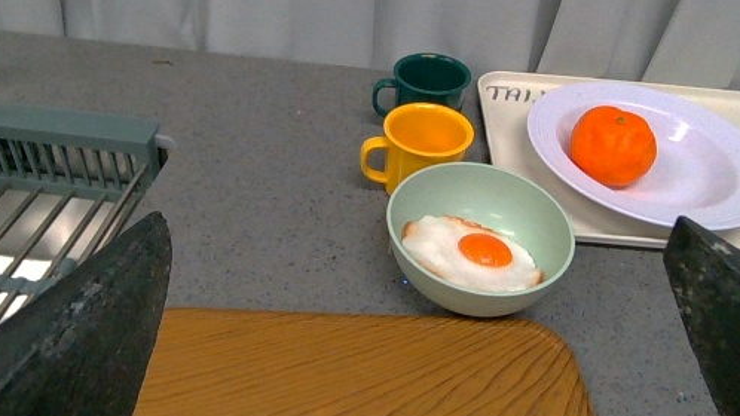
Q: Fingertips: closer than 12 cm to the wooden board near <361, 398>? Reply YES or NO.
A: NO
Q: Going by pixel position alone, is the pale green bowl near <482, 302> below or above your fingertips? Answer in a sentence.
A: The pale green bowl near <482, 302> appears below the fingertips in the picture.
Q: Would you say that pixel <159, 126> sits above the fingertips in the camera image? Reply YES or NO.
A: YES.
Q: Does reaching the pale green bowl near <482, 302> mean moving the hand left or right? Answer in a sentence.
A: To center on the pale green bowl near <482, 302>, the arm must translate right.
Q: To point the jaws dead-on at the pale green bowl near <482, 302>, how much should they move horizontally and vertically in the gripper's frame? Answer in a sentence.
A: To center the pale green bowl near <482, 302> on the tool axis, the gripper moves 70 mm to the right and 225 mm down.
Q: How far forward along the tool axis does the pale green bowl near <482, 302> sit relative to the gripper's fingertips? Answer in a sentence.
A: Moving straight along its axis, the tool tip reaches the level of the pale green bowl near <482, 302> after 197 mm.
